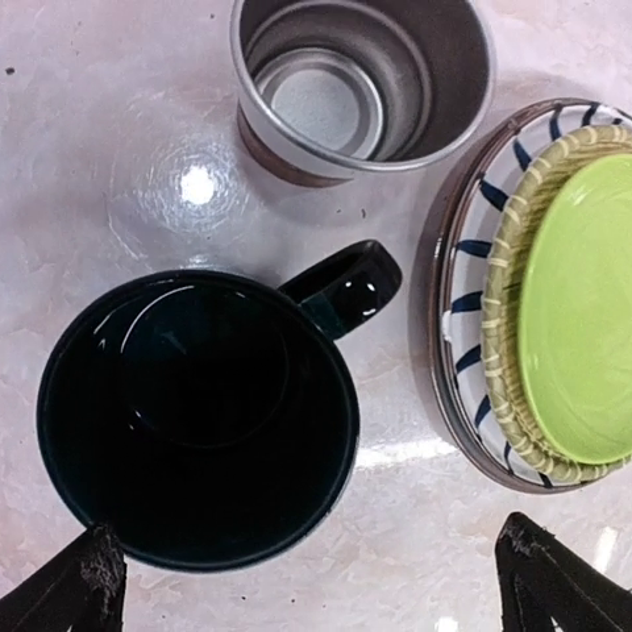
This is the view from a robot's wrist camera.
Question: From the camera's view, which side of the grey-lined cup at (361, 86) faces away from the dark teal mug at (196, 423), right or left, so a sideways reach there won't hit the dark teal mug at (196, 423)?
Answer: right

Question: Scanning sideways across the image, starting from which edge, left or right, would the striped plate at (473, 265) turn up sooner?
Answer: right

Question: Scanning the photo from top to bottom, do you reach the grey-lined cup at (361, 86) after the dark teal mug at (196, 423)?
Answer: no

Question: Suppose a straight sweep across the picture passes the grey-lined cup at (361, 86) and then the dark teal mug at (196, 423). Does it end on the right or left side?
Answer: left

